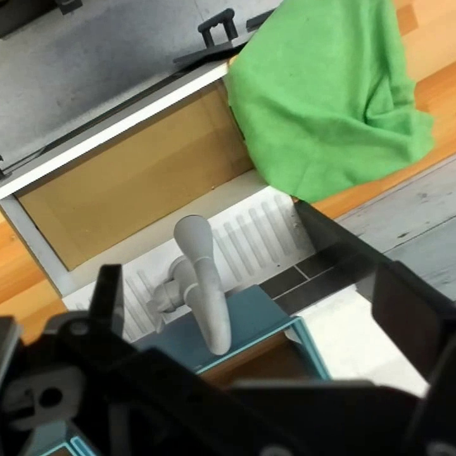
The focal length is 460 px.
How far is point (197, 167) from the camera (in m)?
0.685
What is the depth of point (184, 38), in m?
1.062
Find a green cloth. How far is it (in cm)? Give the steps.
Location: (337, 130)
Edge pixels: (237, 121), (405, 65)
Apparent size = √((405 − 237)² + (121 − 65)²) = 177 px
True size ≈ 20.0 cm
Depth = focal length × true size / apparent size = 460 × 20.0 / 177 = 52.0 cm
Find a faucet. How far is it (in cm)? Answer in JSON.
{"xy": [182, 287], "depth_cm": 57.3}
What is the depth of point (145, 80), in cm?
107.9
